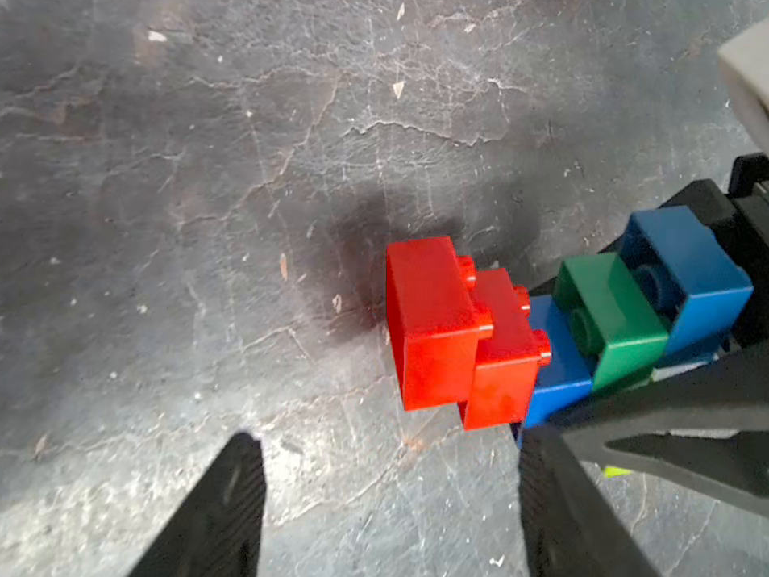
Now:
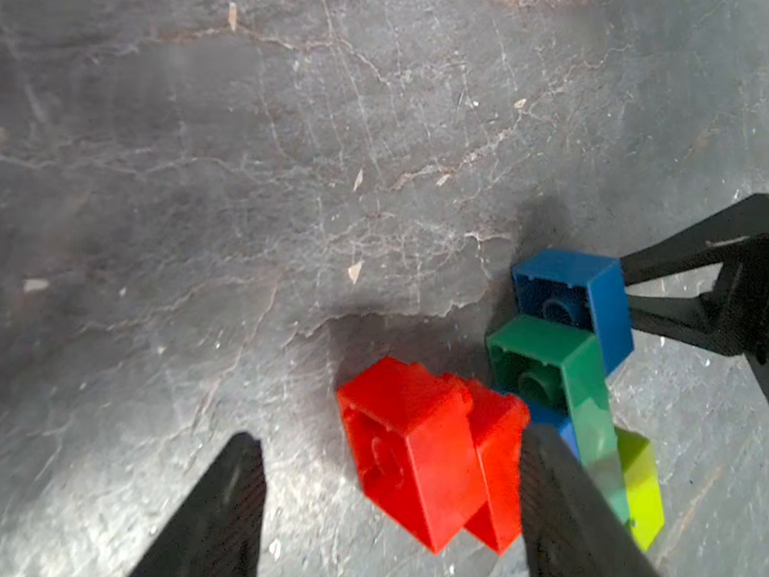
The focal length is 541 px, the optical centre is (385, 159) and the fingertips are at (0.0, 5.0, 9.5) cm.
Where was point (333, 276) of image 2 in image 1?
[381, 88]
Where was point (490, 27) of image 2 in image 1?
out of view
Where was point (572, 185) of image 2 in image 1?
[580, 59]
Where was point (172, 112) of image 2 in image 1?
out of view
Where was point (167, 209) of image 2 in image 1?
[253, 0]
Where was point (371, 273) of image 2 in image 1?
[411, 93]
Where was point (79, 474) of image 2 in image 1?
[190, 197]
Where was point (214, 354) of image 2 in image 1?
[289, 128]
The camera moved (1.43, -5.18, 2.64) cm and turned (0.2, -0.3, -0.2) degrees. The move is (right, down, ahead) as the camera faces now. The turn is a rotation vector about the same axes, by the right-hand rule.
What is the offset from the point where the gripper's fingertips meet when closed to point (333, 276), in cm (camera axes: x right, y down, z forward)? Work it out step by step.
Same point in image 1: (381, 88)
Lens distortion: small
Corrected for the turn = (381, 88) rotated by (-0.2, 0.3, 0.2) degrees = (384, 90)
Parallax in y = 90 - 276 = -186 px
Pixels from centre = 90 - 159 = -69 px
Depth = (focal length * move down - pixels from centre * move ahead) / parallax = (541 * (-5.18) - (-69) * 2.64) / (-186) = (-2802.38 - (-182.16)) / (-186) = -2620.22 / (-186) = 14.1 cm
Right of the camera: about -1.3 cm
Down from the camera: about 2.9 cm
From the fingertips = (right, down, depth) - fingertips = (-1.3, 2.9, 14.1) - (0.0, 5.0, 9.5) = (-1.3, -2.1, 4.6) cm
If I closed now, would that point be between the fingertips? no
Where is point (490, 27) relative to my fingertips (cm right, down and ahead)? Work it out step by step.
Same point in image 1: out of view, so can't triangulate
Depth: about 19.3 cm
Right of the camera: about 3.8 cm
Down from the camera: about -4.4 cm
From the fingertips = (right, down, depth) - fingertips = (3.8, -4.4, 19.3) - (0.0, 5.0, 9.5) = (3.8, -9.4, 9.8) cm
If I closed now, would that point be between the fingertips? no
